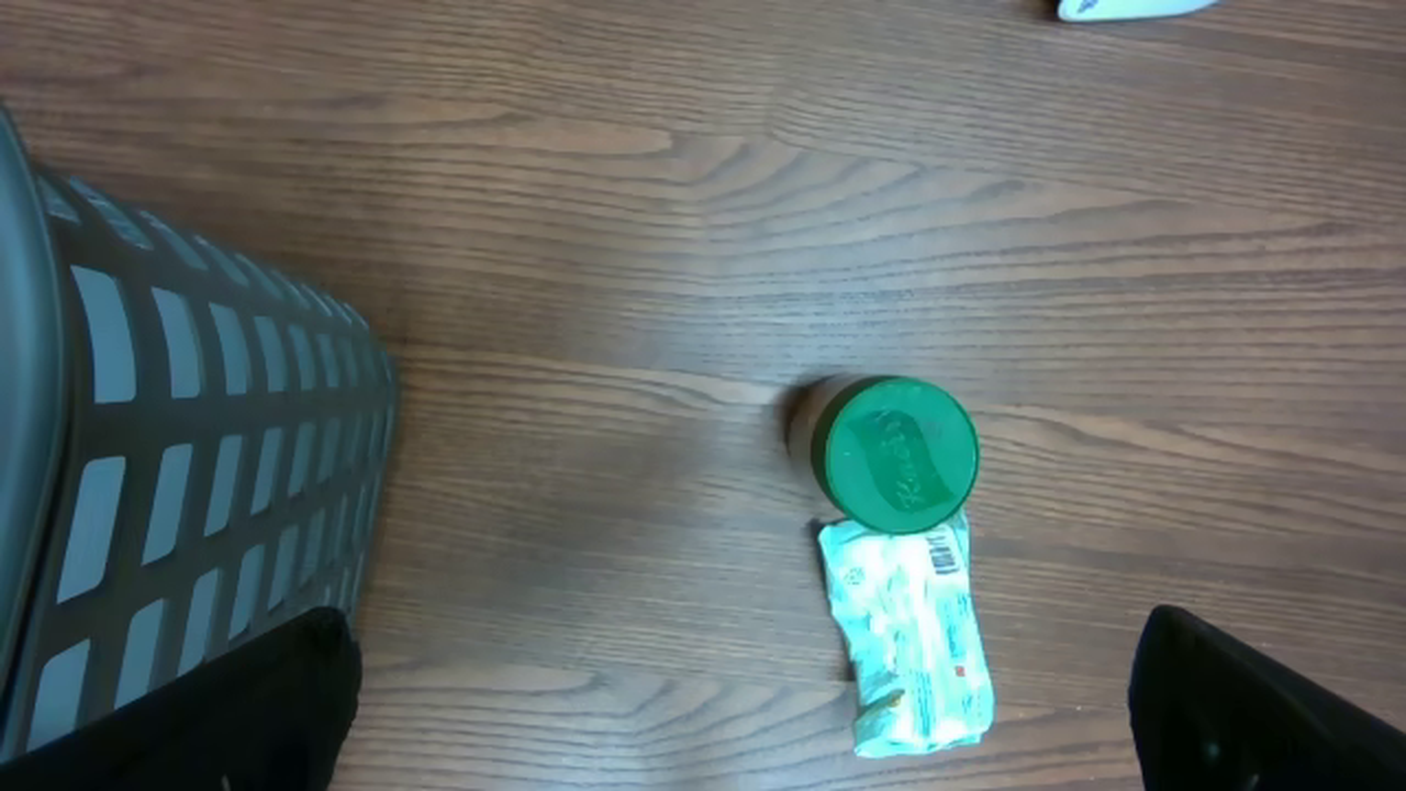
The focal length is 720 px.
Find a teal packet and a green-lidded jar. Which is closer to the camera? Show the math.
Teal packet: at (895, 574), depth ≈ 35.7 cm
Green-lidded jar: at (886, 449), depth ≈ 29.4 cm
Depths: 29.4 < 35.7
Answer: green-lidded jar
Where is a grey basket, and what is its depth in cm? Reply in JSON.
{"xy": [198, 394], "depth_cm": 15.7}
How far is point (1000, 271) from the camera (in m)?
0.379
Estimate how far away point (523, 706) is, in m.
0.376
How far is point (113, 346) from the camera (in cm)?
12.6
